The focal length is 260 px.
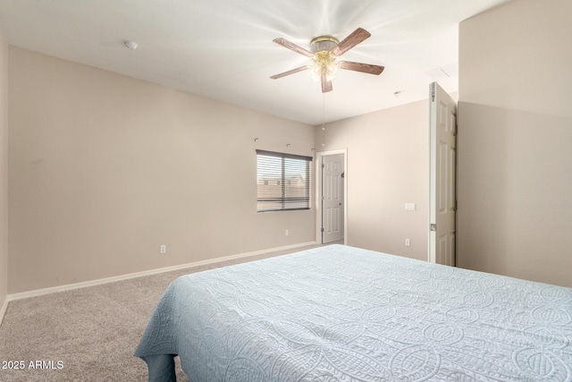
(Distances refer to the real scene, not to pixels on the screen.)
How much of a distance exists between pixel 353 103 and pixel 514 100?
8.54ft

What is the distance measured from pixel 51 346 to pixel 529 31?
14.0 ft

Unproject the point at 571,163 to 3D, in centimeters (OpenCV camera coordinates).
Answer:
(192, -19, 175)

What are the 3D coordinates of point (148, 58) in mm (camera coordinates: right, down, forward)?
(-1553, -1497, 2943)

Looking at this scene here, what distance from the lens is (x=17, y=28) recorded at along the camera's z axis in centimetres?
242

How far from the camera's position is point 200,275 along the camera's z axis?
156 cm

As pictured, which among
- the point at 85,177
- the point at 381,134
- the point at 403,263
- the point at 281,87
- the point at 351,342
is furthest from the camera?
the point at 381,134

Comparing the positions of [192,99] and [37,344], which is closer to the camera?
[37,344]

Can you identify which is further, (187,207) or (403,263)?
(187,207)

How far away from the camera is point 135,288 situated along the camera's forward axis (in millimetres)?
3094

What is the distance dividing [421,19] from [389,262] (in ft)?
6.76

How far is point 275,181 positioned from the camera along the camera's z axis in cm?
518

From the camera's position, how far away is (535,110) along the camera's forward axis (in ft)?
6.23

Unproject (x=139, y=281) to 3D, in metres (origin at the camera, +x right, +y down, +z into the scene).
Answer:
(-1.87, 1.16, 3.33)

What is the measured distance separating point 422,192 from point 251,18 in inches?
139

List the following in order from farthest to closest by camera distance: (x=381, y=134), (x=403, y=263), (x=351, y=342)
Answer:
(x=381, y=134) > (x=403, y=263) > (x=351, y=342)

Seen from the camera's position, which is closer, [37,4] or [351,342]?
[351,342]

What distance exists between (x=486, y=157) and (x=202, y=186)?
361cm

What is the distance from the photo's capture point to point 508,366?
0.73 m

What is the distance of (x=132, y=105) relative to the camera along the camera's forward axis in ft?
11.5

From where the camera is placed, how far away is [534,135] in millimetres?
1906

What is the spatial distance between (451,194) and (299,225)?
11.6 feet

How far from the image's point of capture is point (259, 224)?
4883mm
